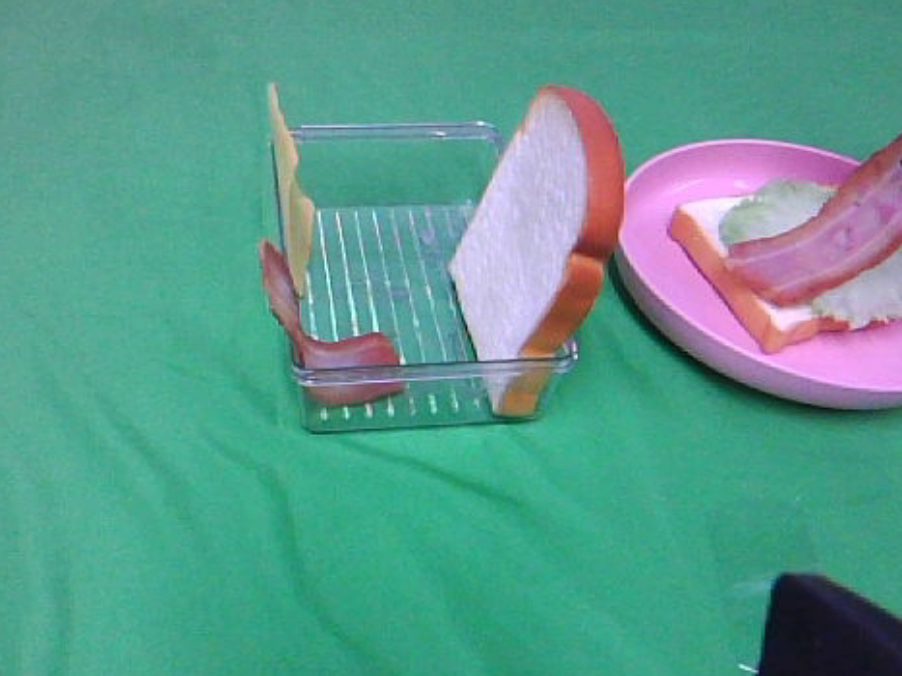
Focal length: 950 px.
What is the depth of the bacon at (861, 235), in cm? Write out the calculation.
True size ~ 3.9 cm
Edge pixels: (834, 195), (879, 261)
Size in pixels = sqrt((879 - 834)**2 + (261 - 195)**2) = 80 px
Distance = focal length * true size / size in pixels = 950 * 3.9 / 80 = 46.3 cm
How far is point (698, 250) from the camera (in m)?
0.549
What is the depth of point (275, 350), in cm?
49.6
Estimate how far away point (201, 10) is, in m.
0.713
